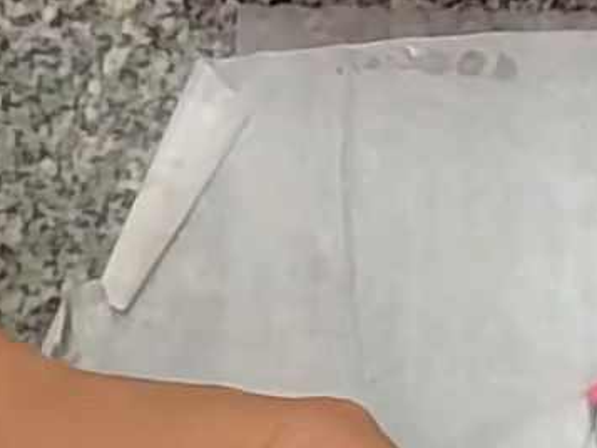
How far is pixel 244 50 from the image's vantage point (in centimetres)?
30.3

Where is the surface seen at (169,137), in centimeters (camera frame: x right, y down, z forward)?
(-3.4, -2.3, 28.5)

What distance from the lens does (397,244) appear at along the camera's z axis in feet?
0.914

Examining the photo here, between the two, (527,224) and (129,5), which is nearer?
(527,224)

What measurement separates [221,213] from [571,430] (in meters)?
0.108

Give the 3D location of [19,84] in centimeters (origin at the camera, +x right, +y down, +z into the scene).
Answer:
(-7.7, -3.9, 30.4)

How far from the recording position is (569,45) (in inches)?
11.58

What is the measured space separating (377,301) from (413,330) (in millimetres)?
12

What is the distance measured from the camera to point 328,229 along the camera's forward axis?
0.279 m

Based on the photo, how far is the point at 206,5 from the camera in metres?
0.309

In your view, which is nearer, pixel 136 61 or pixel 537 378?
pixel 537 378

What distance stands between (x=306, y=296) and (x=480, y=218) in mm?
51

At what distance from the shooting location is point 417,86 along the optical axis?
29.2 cm

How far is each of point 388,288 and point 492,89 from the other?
6.4 centimetres

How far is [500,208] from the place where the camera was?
28.2 centimetres

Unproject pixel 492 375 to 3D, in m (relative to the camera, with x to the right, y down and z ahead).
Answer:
(0.050, 0.039, 0.266)

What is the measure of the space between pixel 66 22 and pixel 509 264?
0.143 m

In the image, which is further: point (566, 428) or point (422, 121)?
point (422, 121)

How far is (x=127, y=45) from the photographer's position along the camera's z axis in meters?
0.306

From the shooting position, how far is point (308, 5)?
308 millimetres

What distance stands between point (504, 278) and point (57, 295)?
118 mm
